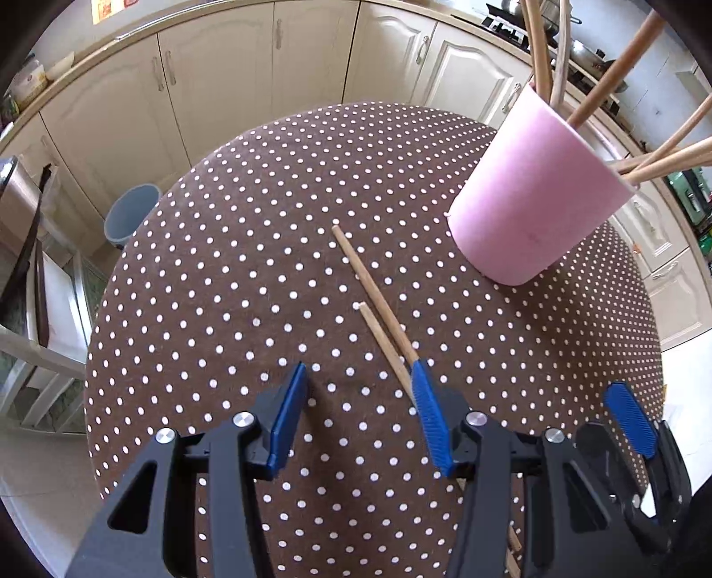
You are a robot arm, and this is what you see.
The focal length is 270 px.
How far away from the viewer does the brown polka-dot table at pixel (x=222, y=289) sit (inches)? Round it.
5
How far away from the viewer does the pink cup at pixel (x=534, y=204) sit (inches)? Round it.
4
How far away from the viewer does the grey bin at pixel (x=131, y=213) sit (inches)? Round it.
27
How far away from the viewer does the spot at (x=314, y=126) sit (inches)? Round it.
8
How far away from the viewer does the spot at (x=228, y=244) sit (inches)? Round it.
6
